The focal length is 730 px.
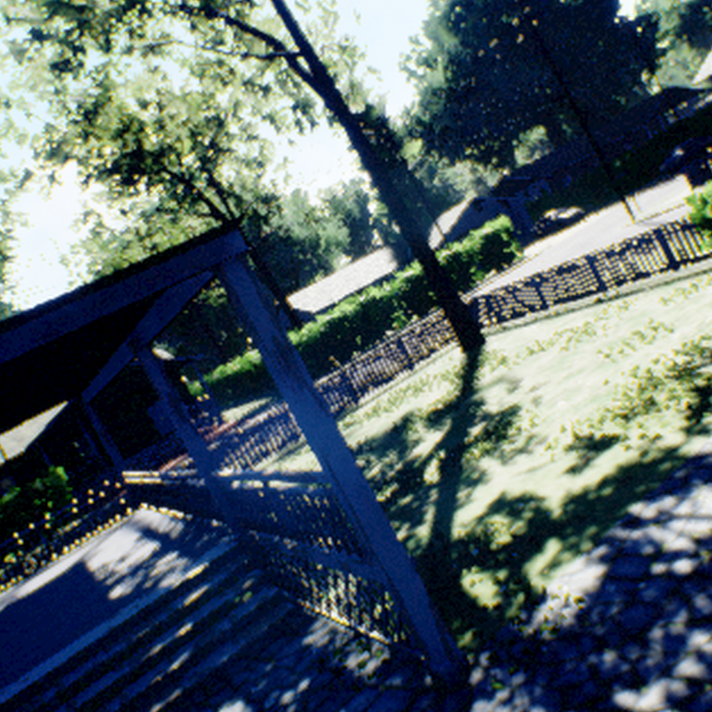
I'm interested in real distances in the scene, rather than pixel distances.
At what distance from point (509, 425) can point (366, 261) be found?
175ft

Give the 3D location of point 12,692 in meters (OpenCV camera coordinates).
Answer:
(-4.22, 4.10, 9.19)

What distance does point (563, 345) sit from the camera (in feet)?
56.0

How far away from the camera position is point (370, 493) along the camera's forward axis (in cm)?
649

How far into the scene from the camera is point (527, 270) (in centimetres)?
3896

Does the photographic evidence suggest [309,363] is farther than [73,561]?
Yes

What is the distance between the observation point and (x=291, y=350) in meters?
6.36

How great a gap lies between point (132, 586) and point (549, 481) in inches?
264

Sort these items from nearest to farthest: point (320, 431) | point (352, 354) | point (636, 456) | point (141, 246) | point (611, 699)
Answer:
point (611, 699)
point (320, 431)
point (636, 456)
point (352, 354)
point (141, 246)

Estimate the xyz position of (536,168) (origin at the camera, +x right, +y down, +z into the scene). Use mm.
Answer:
(18333, -19204, 72715)

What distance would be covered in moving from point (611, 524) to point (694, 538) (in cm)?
114

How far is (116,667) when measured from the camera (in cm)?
939

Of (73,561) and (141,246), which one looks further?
(141,246)

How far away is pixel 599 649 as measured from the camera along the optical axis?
595cm

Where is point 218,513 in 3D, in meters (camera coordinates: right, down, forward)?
(-2.22, 2.51, 11.91)

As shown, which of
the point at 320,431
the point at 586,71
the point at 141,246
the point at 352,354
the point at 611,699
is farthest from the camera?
the point at 586,71

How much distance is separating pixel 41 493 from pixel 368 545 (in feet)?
110

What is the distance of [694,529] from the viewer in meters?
6.85

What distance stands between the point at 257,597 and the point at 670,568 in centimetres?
540

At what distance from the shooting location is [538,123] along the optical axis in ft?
256

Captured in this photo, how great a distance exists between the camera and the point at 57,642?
35.4ft

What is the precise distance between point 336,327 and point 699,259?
2717 cm

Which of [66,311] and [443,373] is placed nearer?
[66,311]
